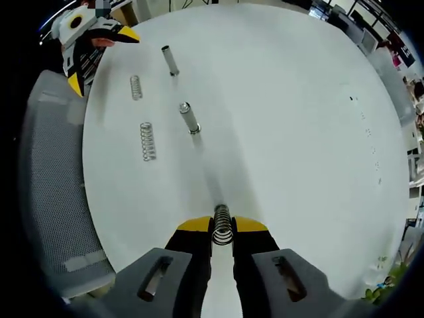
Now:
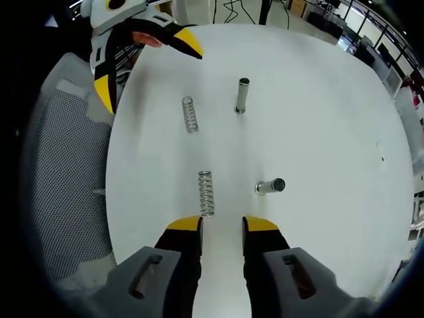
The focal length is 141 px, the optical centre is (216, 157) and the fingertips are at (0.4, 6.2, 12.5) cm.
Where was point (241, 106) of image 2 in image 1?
[174, 70]
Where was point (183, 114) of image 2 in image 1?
[131, 88]
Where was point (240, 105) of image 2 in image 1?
[172, 69]
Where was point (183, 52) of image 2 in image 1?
[127, 42]
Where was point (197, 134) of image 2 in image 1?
[141, 100]
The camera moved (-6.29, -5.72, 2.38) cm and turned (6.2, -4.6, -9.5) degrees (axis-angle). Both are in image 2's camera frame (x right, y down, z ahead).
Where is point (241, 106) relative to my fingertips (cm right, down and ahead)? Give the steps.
Same point in image 1: (174, 70)
Lens distortion: too large to triangulate
Depth: about 17.7 cm
Right of the camera: about 3.3 cm
Down from the camera: about -6.7 cm
From the fingertips = (right, down, depth) - fingertips = (3.3, -6.7, 17.7) - (0.4, 6.2, 12.5) = (2.9, -12.9, 5.2) cm
If I closed now, would that point be between the fingertips? no
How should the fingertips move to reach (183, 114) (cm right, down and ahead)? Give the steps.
Same point in image 1: (131, 88)
Lens distortion: too large to triangulate
Depth: about 19.1 cm
Right of the camera: about -4.7 cm
Down from the camera: about -6.1 cm
From the fingertips = (right, down, depth) - fingertips = (-4.7, -6.1, 19.1) - (0.4, 6.2, 12.5) = (-5.1, -12.3, 6.6) cm
If I closed now, would that point be between the fingertips? no
